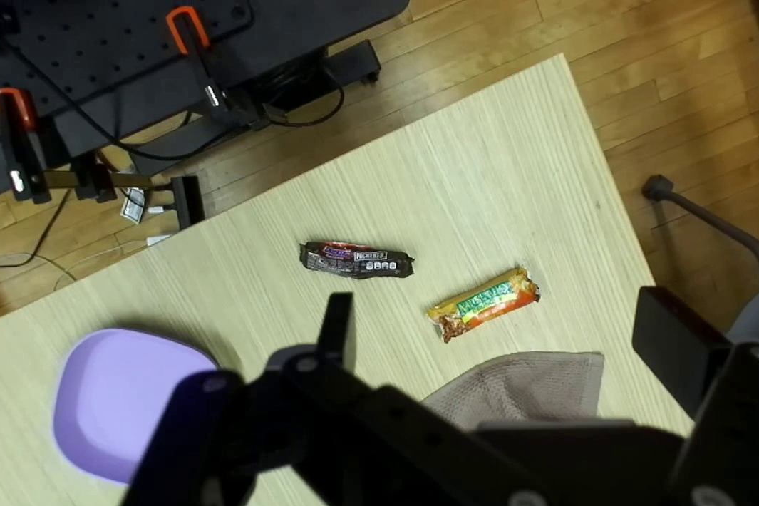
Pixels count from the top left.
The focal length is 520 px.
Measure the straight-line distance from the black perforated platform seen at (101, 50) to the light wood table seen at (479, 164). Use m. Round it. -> I'd say 0.40 m.
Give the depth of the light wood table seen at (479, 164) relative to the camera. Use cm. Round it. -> I'd say 59 cm.
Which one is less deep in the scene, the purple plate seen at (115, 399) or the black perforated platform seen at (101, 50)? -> That would be the black perforated platform.
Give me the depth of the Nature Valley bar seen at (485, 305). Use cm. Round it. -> Approximately 59 cm.
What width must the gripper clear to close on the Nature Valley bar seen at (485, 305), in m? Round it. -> Close to 0.04 m.
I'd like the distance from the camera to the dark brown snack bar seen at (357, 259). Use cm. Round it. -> Roughly 58 cm.
